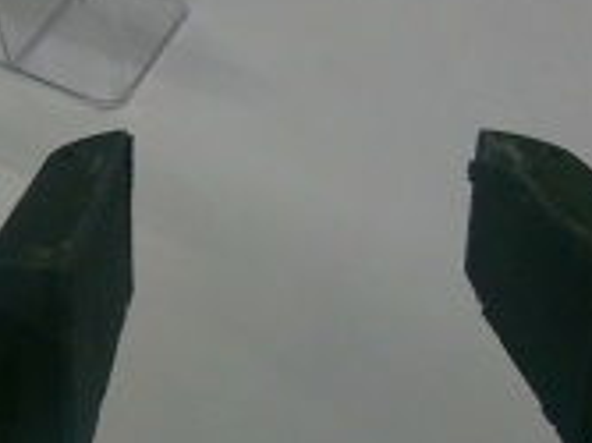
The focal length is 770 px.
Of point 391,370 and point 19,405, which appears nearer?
point 19,405

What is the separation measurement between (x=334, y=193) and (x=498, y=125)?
0.066m

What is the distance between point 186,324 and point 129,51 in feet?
0.302

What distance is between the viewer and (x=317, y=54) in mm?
278

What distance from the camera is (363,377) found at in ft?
0.729

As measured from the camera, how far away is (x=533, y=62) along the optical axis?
0.288 meters

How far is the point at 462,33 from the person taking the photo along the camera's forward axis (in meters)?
0.291

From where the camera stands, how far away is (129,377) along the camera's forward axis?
21.4 centimetres

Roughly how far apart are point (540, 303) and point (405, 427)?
0.454ft

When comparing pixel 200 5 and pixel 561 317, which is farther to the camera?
pixel 200 5

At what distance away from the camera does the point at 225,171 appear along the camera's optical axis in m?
0.250

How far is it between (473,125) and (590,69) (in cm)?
5.6

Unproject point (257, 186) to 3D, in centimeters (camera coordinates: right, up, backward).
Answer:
(-1.3, 1.2, -24.9)

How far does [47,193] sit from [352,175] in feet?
0.588

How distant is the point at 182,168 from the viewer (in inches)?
9.78

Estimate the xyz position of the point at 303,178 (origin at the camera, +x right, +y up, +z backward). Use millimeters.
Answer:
(2, 14, -252)

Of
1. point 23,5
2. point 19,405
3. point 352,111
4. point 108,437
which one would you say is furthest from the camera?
point 352,111

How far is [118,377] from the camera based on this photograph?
21.4 centimetres

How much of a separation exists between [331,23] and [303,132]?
5.3cm

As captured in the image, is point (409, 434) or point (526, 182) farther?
point (409, 434)

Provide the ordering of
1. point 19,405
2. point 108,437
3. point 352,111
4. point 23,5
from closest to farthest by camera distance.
point 19,405 < point 108,437 < point 23,5 < point 352,111

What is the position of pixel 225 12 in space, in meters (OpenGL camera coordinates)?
(-0.027, 0.079, -0.284)

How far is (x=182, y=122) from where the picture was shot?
0.257 m
